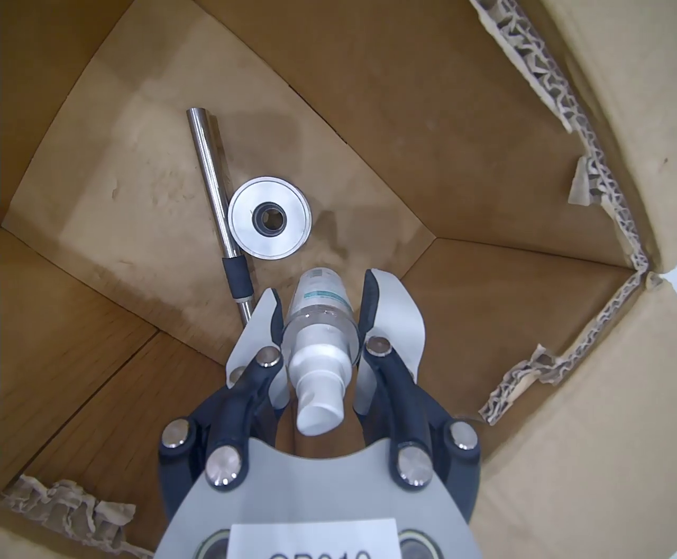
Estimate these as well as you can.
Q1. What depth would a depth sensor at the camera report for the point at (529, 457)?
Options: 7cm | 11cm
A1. 11cm

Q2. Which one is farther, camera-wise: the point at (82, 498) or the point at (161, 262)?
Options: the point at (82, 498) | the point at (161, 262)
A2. the point at (161, 262)

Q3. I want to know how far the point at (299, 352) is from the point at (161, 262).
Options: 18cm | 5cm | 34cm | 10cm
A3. 18cm

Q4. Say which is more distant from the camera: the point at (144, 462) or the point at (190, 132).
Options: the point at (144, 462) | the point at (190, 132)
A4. the point at (190, 132)

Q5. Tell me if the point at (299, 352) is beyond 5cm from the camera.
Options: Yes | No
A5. Yes

